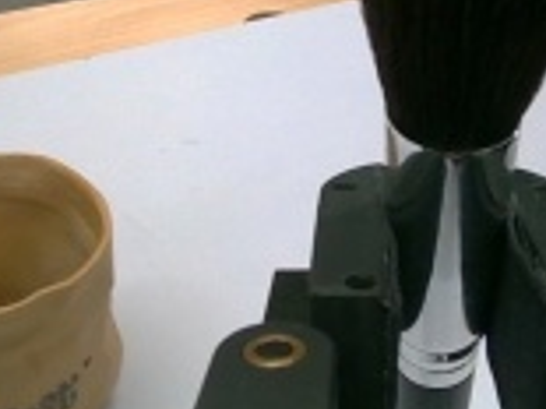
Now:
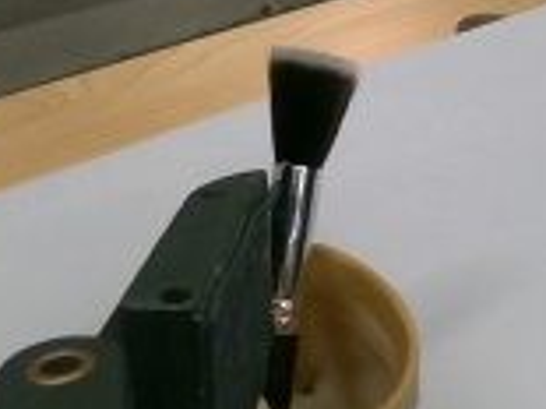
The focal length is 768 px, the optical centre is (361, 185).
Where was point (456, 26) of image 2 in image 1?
[242, 20]
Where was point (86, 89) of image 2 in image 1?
out of view
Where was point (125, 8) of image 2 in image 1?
out of view
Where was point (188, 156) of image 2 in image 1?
out of view
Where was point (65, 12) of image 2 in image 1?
out of view
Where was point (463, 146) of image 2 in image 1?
[226, 116]
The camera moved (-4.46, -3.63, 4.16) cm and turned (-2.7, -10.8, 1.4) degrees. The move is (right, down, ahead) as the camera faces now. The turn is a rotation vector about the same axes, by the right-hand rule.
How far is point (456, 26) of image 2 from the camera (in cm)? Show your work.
Match in image 1: (242, 20)
Lens distortion: small
Without the rotation = (242, 20) rotated by (2.7, 10.8, -1.4) degrees = (383, -15)
Shift in x = 383 - 456 = -73 px
Pixels from centre = 383 - 361 = 22 px
Depth = (focal length * move right - pixels from centre * move ahead) / shift = (768 * (-4.46) - 22 * 4.16) / (-73) = (-3425.28 - 91.52) / (-73) = -3516.8 / (-73) = 48.2 cm
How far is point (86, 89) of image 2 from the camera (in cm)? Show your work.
Match in image 1: out of view, so can't triangulate
Depth ≈ 42.1 cm
